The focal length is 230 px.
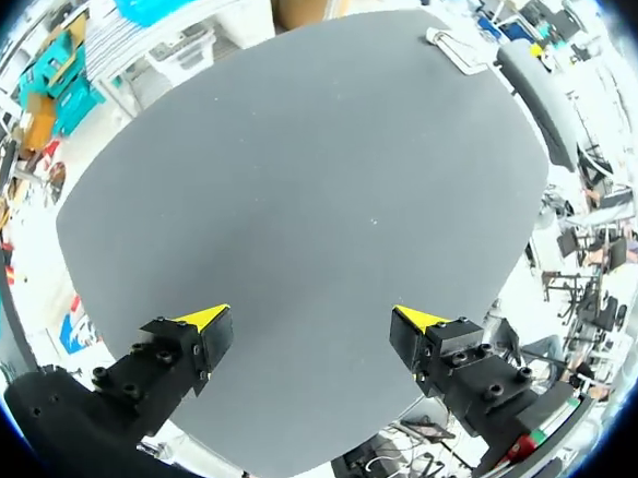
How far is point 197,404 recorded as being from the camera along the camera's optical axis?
0.848 feet

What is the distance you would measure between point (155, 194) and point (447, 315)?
1.658 feet

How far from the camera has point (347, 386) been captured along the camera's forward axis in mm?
301

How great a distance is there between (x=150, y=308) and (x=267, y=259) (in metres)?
0.20

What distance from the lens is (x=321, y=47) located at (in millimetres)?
341

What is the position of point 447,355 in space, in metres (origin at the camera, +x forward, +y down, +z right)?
(0.067, 0.042, 0.047)

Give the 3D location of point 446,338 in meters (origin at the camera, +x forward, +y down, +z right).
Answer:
(0.068, 0.036, 0.046)

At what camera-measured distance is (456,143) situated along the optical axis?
37.0cm

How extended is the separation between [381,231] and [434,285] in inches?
5.05

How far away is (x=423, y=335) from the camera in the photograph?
0.08 metres

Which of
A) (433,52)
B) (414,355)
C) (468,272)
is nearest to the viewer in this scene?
(414,355)

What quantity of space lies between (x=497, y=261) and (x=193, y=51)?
4.184 ft

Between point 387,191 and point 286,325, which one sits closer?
point 286,325

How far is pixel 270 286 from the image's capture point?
0.30m

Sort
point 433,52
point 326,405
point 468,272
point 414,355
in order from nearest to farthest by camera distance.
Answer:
point 414,355 < point 326,405 < point 468,272 < point 433,52

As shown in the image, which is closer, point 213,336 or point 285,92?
point 213,336

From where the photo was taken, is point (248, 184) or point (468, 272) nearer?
point (248, 184)

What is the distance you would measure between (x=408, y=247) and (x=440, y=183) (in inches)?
5.22

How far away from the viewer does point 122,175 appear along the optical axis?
0.27 m

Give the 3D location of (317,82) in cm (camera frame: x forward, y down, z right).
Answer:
(33.2, -26.8, -0.1)

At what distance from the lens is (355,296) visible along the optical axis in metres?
0.31

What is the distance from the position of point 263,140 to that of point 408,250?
270 mm

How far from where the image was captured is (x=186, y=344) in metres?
0.07
